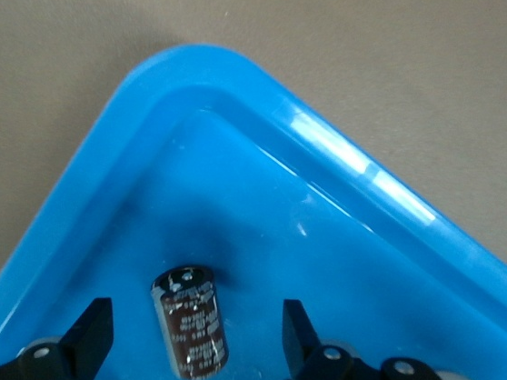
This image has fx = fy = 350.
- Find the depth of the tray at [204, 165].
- About 16.2 cm.
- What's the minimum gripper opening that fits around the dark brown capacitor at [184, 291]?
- About 2.7 cm.
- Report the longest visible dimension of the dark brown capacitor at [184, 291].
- About 5.2 cm.
